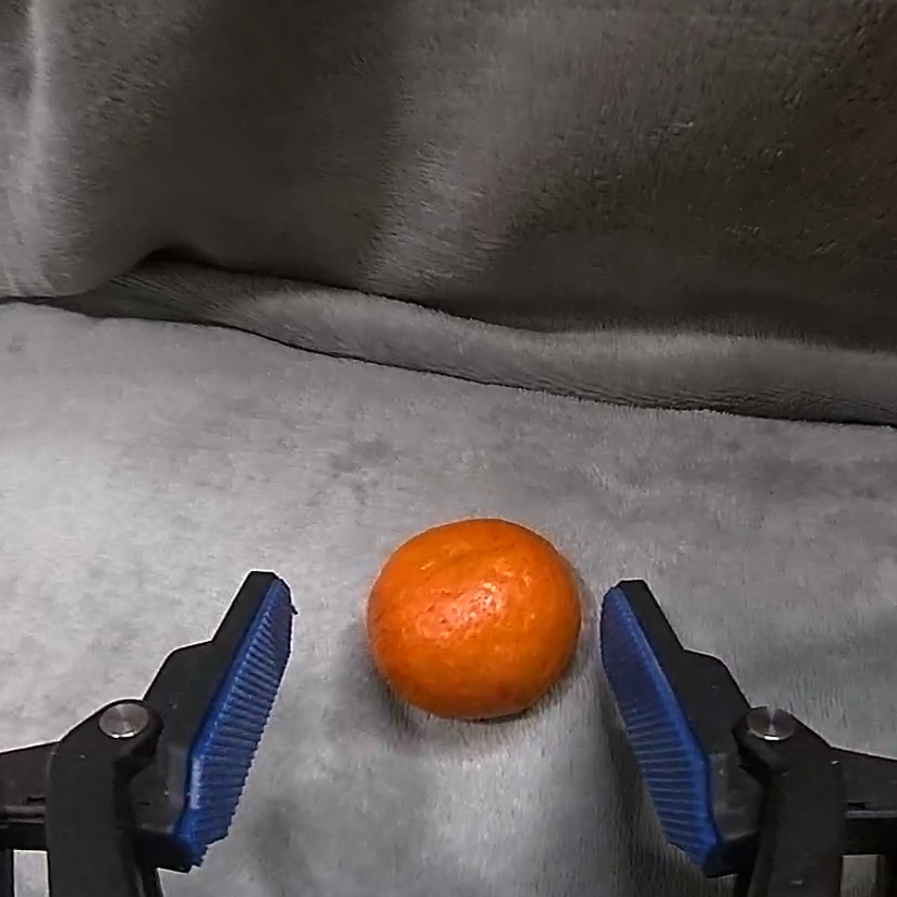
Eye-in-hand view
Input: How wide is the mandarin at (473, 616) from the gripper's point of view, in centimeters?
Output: Approximately 4.0 centimeters.
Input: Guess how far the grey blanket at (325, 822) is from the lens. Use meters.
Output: Depth: 0.124 meters.
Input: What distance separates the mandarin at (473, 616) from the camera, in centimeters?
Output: Roughly 11.1 centimeters from the viewpoint.
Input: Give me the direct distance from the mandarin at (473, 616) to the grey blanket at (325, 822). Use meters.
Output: Estimated: 0.062 meters.
